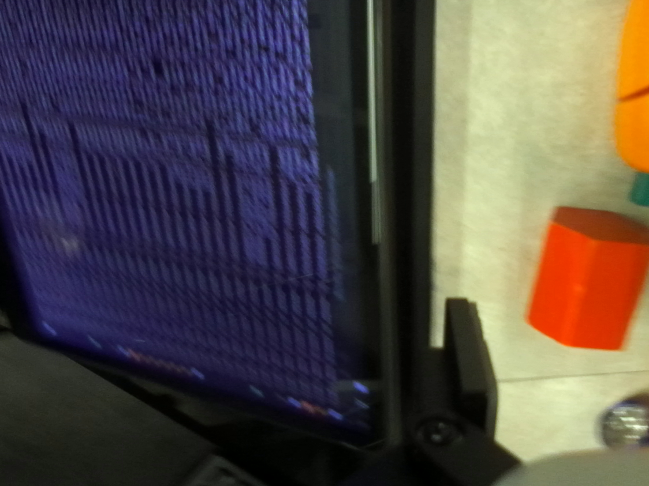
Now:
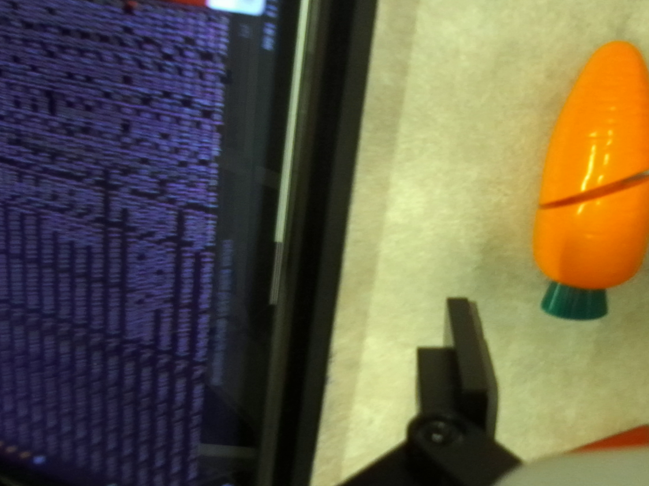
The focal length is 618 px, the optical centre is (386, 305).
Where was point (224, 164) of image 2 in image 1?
[315, 104]
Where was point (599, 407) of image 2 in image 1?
out of view
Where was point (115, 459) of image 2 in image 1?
[261, 368]
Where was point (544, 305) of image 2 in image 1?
[633, 197]
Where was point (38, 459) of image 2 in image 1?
[202, 375]
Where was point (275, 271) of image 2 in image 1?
[371, 193]
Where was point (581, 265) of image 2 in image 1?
out of view
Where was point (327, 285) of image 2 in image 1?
[420, 201]
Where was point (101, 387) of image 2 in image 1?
[240, 310]
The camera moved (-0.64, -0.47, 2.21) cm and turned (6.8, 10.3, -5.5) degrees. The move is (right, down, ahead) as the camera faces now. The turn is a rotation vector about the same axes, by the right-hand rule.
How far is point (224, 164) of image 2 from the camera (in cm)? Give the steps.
Match in image 1: (315, 104)
Lens distortion: small
Without the rotation = (315, 104) rotated by (-6.8, -10.3, 5.5) degrees = (220, 166)
Shift in x = 220 - 224 = -4 px, too small to triangulate
Depth by eye: about 16.8 cm
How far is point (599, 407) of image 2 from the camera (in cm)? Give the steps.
Match in image 1: out of view, so can't triangulate
Depth by eye: about 24.6 cm
